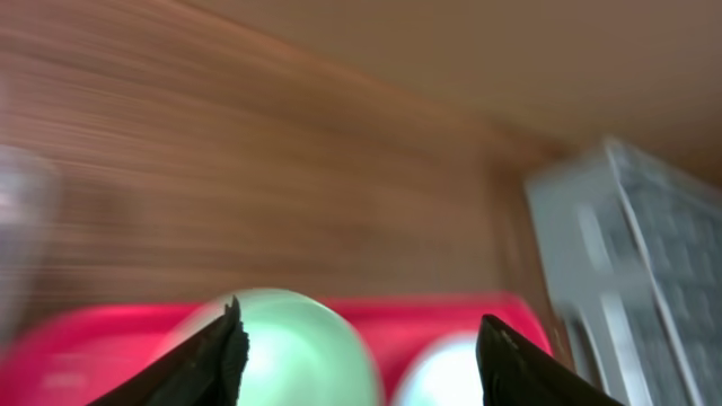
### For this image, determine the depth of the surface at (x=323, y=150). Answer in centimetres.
It's 33.4 cm away.

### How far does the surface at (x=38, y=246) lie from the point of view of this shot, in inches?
Maybe 8.2 in.

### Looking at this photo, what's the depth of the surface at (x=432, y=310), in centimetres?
Estimated at 31.0 cm.

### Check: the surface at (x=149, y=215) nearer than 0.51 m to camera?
yes

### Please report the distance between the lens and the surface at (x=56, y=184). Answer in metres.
0.224 m, roughly.

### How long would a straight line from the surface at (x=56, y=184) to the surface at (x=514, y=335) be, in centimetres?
My estimate is 26.8 cm.

